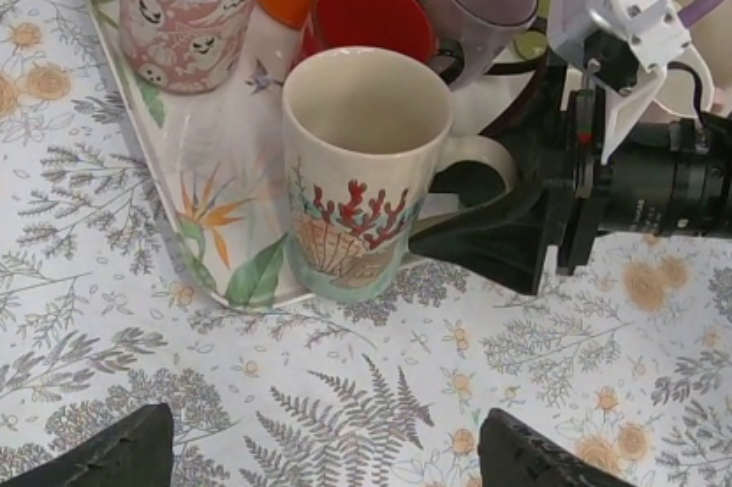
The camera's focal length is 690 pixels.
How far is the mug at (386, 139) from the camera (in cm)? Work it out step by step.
Real size ~ 11.4 cm
Edges: (291, 218), (447, 90)
Size in pixels = sqrt((447 - 291)**2 + (218 - 90)**2) = 202 px
Distance from the camera = focal length * real size / size in pixels = 690 * 11.4 / 202 = 38.9 cm
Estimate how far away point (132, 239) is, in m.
0.455
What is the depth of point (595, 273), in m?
0.582
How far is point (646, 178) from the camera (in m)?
0.331
